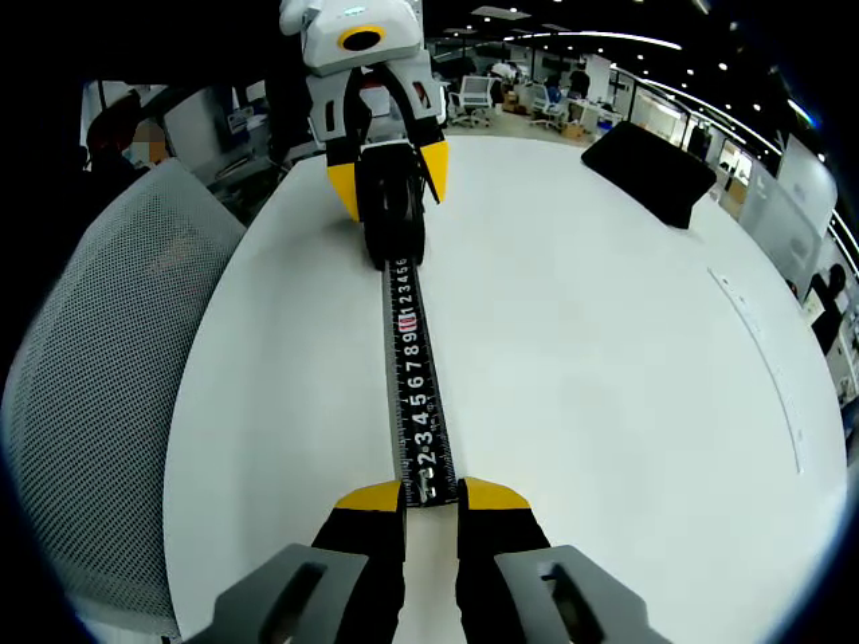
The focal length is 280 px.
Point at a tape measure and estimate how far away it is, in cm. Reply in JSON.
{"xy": [427, 475], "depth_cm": 11.5}
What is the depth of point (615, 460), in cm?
12.4
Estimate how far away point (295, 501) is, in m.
0.120
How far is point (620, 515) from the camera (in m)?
0.105
